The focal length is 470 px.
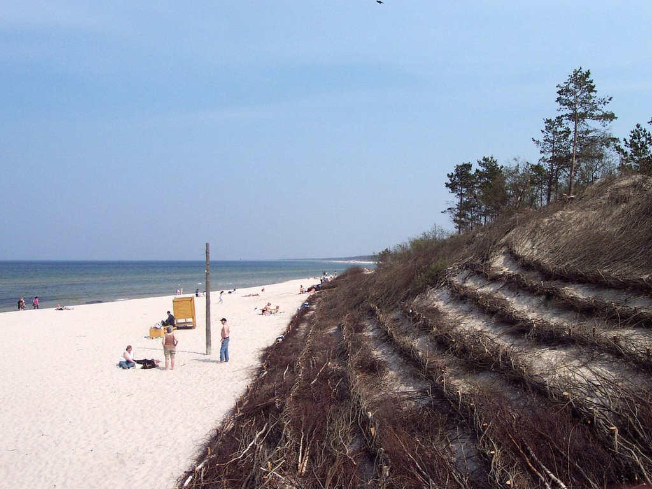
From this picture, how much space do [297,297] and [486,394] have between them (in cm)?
2714

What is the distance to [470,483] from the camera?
577 centimetres

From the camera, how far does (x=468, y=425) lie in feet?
22.1

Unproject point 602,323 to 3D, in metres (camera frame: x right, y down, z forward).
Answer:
(4.78, 1.36, 8.06)

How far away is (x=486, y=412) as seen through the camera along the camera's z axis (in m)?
6.68

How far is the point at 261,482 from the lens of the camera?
20.6 ft

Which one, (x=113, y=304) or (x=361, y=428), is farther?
(x=113, y=304)

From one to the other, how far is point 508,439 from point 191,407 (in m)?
7.18

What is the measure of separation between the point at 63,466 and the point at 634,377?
9303mm

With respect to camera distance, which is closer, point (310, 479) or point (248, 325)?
point (310, 479)

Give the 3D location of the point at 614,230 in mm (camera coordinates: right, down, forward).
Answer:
(6678, -317, 10789)

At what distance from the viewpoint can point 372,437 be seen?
6.94 m

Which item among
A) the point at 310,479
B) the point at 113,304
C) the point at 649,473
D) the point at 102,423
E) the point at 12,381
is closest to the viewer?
the point at 649,473

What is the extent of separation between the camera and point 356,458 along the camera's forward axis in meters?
6.68

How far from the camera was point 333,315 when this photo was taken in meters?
17.2

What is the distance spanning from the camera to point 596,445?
18.7 feet

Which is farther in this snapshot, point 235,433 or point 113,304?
point 113,304

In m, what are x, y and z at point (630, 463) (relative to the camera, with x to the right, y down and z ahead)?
(3.49, 2.52, 5.35)

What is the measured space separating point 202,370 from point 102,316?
53.9 ft

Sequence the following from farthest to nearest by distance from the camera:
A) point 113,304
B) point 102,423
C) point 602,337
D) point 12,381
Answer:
point 113,304, point 12,381, point 102,423, point 602,337

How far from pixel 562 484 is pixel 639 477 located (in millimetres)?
840

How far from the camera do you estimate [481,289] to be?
11883 mm

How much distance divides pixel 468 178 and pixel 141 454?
31519 millimetres
